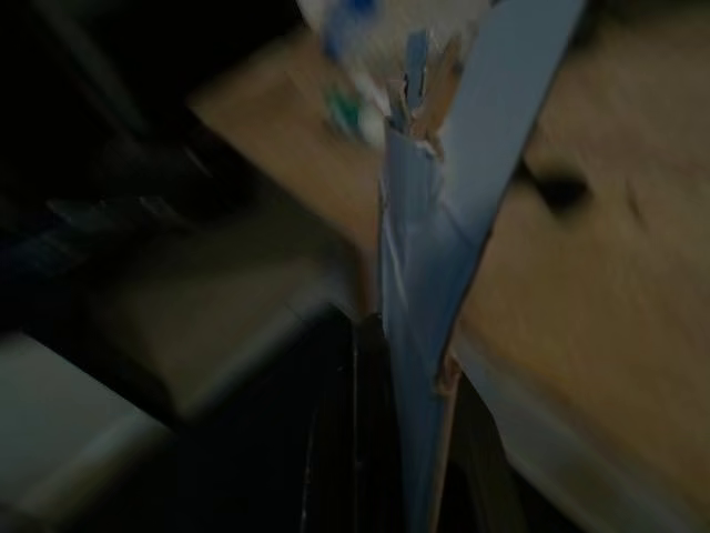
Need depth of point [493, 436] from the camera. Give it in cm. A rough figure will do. Approximately 7 centimeters
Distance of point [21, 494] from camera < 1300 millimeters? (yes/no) Yes
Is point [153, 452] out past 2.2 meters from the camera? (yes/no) No
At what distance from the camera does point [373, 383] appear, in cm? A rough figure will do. Approximately 7 centimeters
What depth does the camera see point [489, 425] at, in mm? Approximately 70 millimeters
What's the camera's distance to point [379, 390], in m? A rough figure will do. Approximately 0.07 meters
